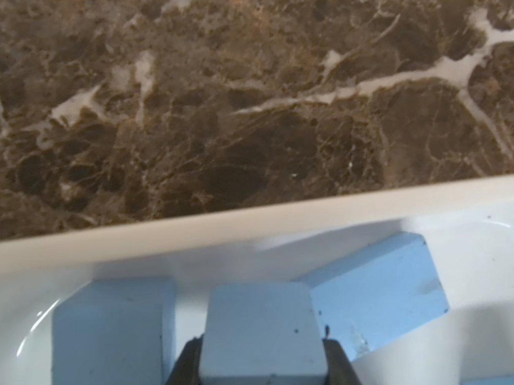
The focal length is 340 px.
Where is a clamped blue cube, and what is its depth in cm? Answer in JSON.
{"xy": [260, 383], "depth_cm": 7.9}
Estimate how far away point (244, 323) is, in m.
0.09
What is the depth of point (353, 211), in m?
0.07
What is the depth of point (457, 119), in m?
0.15
